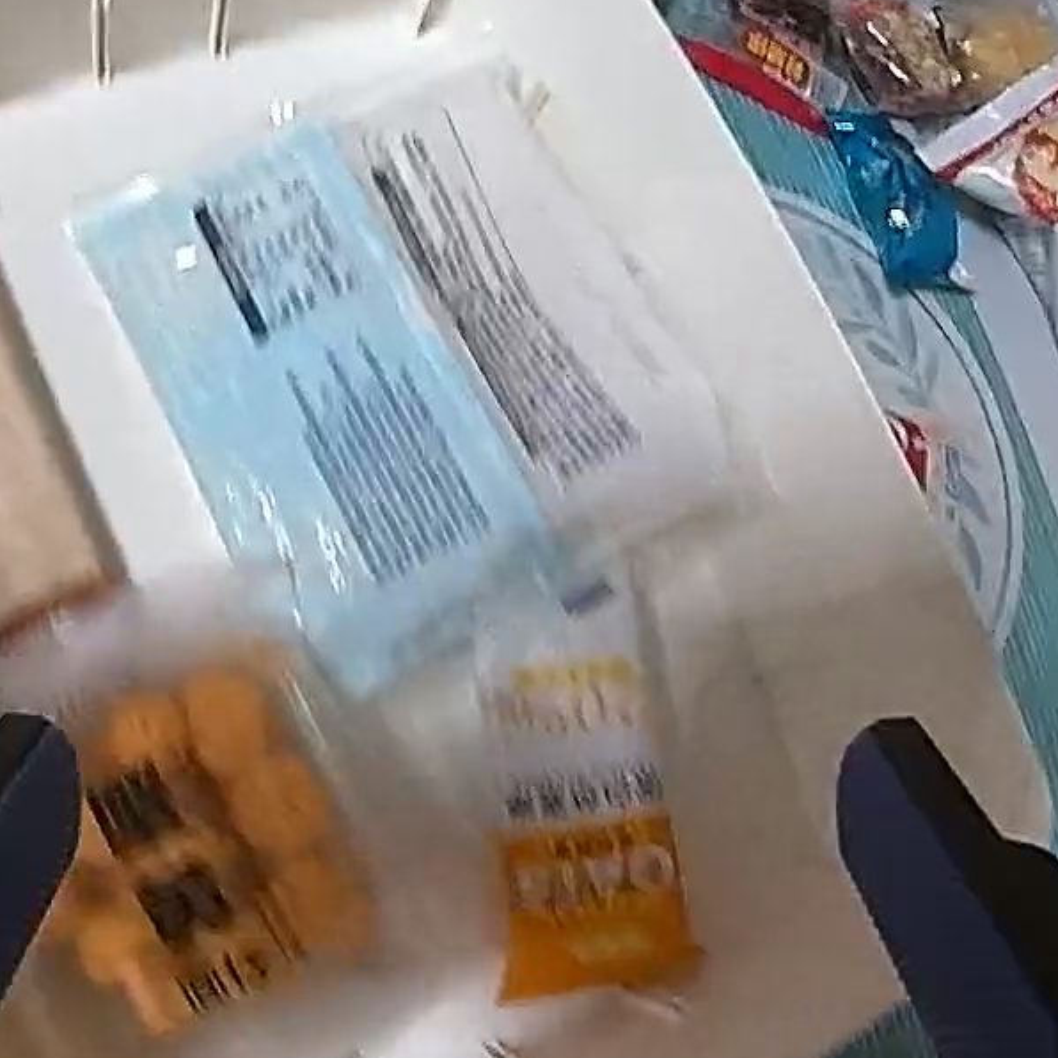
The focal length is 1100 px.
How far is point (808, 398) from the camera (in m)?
0.25
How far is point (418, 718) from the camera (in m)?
0.26
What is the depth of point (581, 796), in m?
0.26
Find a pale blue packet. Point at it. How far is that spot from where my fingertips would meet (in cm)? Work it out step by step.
Where the fingertips would meet: at (444, 725), depth: about 13.1 cm
Pale blue packet: at (348, 451), depth: about 25.7 cm
Ahead = object depth - fingertip depth = 25.7 - 13.1 = 12.6 cm
Right of the fingertips: about -2.3 cm
Down from the fingertips: about -3.2 cm
Total distance = sqrt(ahead^2 + right^2 + down^2) = sqrt(12.6^2 + (-2.3)^2 + (-3.2)^2) = 13.2 cm
